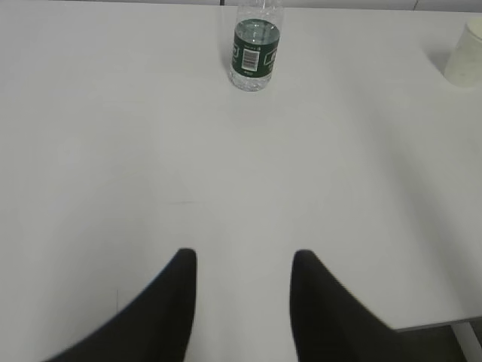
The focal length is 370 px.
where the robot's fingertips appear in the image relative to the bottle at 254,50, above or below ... below
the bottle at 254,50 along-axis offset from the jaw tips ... 409 millimeters
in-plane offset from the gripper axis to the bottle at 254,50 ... right: 13 millimeters, then up: 42 millimeters
